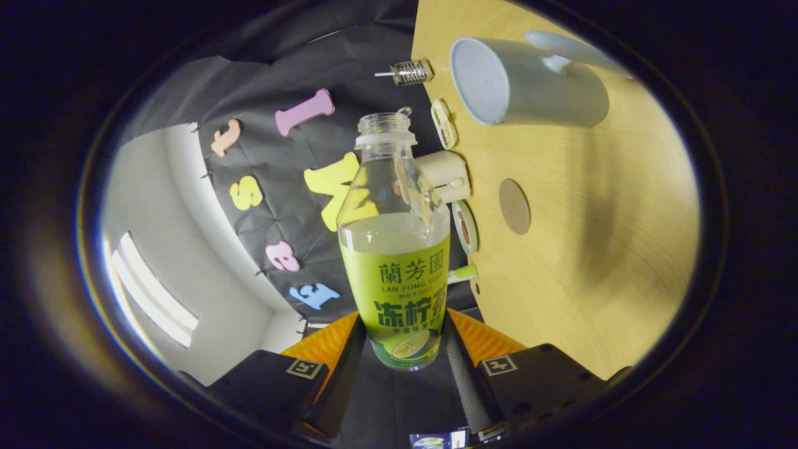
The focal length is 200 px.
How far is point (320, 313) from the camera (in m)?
1.314
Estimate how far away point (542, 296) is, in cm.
25.6
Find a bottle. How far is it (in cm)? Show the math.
Pixel: (394, 211)
Edges: (339, 239), (449, 239)
Apparent span = 449 − 339 = 110 px
Real span ≈ 5.1 cm
Distance = focal length × real span / apparent span = 200 × 5.1 / 110 = 9.3 cm
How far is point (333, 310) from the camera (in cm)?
126.8
